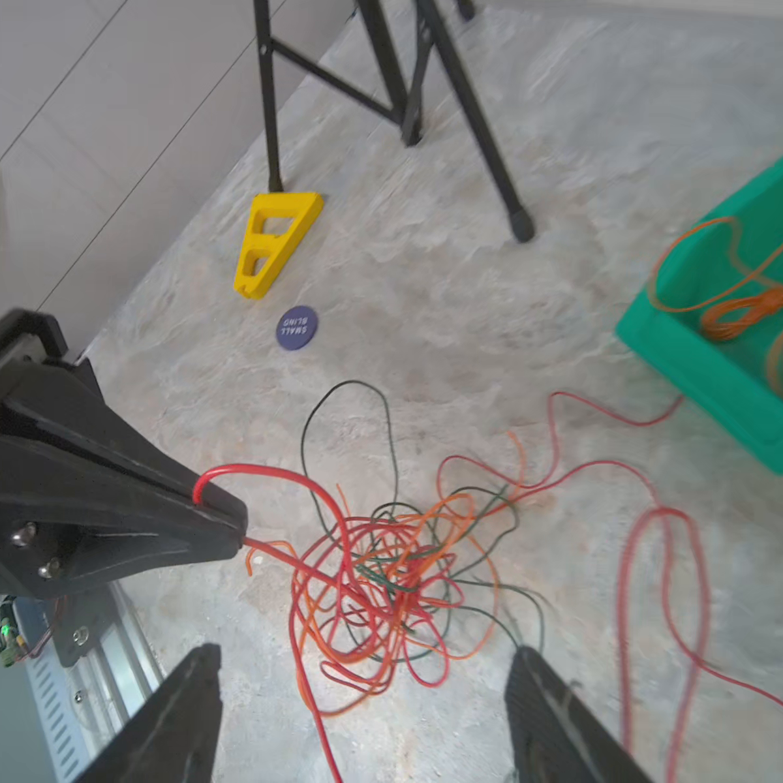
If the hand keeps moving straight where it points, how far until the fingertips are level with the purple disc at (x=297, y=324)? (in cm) 39.6 cm.
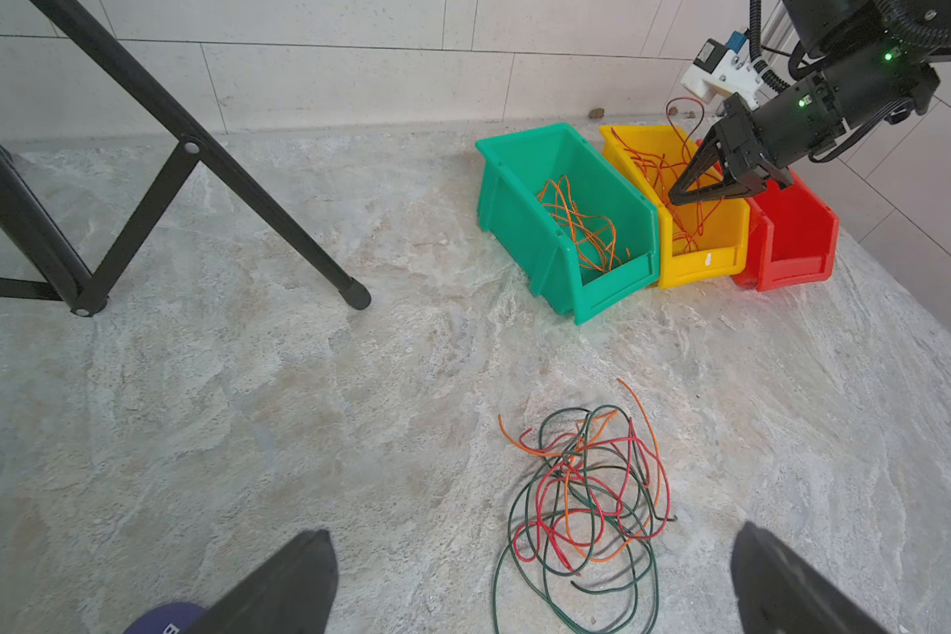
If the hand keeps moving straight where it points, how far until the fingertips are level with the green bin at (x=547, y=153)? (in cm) 42.4 cm.
